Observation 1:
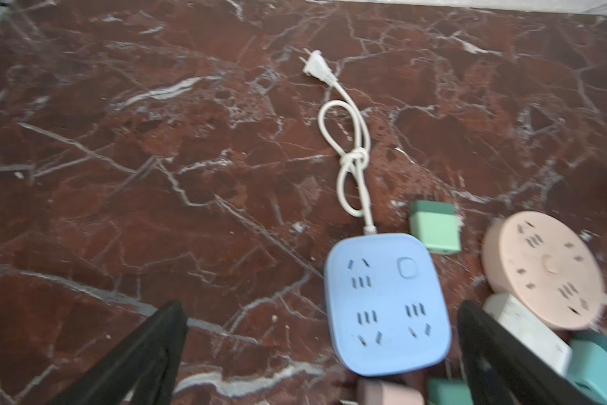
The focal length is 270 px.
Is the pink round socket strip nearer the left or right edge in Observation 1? right
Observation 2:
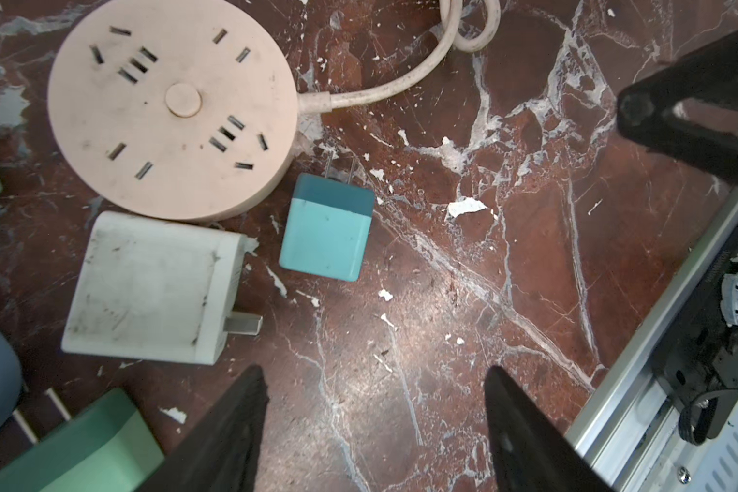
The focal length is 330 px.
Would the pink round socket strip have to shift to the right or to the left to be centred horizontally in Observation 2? right
